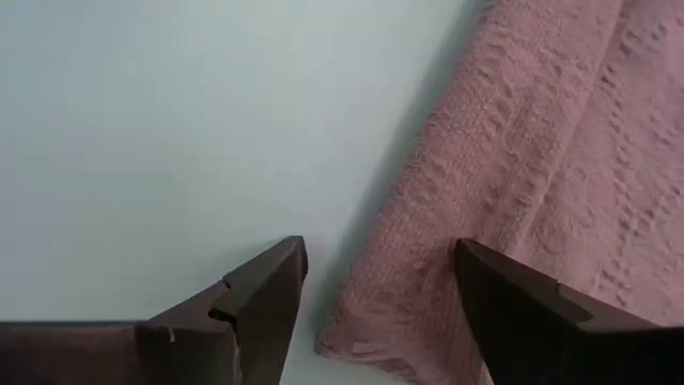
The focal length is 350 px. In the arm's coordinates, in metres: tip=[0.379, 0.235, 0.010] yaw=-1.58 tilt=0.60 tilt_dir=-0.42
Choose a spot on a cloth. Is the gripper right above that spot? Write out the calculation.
Cloth: pixel (542, 174)
Spot straight below the gripper: (376, 252)
Gap right in the picture ~ 0.058 m
Gap up in the picture ~ 0.027 m
Picture right, in the arm's axes = (cos(yaw), sin(yaw)) = (cos(-1.58), sin(-1.58)) = (-0.009, -1.000)
Picture up, in the arm's axes = (-sin(yaw), cos(yaw)) = (1.000, -0.009)
Move = gap right * picture right + gap up * picture up = 0.058 * (-0.009, -1.000) + 0.027 * (1.000, -0.009) = (0.026, -0.058) m
Goal = tip + move = (0.379, 0.235) + (0.026, -0.058) = (0.405, 0.177) m
Length of the move = sqrt(0.026**2 + (-0.058)**2) = 0.064 m
Lined up (within 0.02 m)? 0.064 >= 0.02, so no
